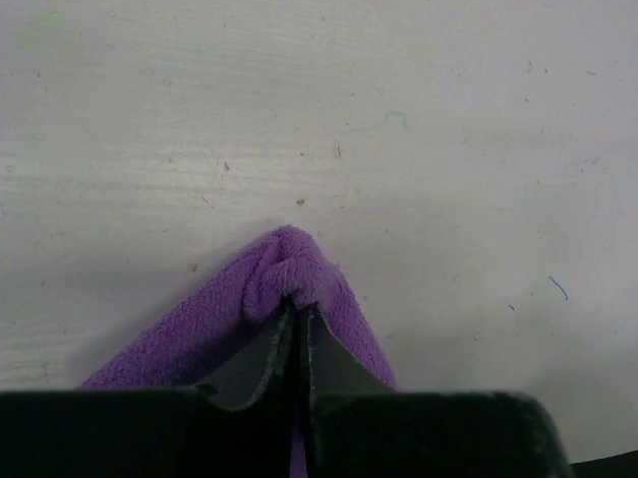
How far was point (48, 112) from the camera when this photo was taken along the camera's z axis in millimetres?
127

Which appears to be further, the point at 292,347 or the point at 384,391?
the point at 292,347

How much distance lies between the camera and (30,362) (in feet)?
0.41

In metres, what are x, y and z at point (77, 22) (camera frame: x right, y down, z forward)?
(-0.079, -0.071, 0.131)

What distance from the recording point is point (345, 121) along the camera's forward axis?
175 millimetres

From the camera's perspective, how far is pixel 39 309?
0.12 meters

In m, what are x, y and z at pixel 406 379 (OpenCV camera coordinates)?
(0.042, 0.068, 0.189)

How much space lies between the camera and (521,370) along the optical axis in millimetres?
226

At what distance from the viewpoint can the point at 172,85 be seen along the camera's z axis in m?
0.14

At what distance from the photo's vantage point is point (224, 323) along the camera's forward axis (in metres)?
0.14

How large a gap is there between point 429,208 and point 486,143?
0.06m

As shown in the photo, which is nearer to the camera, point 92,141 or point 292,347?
point 292,347

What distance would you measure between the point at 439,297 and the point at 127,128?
156mm

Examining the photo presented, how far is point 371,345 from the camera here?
0.527ft

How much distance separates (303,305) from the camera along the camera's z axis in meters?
0.14

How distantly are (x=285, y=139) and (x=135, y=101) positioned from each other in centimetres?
5.6

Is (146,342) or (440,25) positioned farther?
(440,25)

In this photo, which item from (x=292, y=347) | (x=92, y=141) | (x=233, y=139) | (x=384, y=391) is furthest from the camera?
(x=233, y=139)

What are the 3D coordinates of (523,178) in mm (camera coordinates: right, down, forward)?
(119, -35, 228)

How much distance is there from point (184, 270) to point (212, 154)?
44mm

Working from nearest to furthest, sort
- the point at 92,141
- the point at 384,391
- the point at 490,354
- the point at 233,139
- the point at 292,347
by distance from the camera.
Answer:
the point at 384,391
the point at 292,347
the point at 92,141
the point at 233,139
the point at 490,354

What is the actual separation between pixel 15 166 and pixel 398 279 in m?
0.15
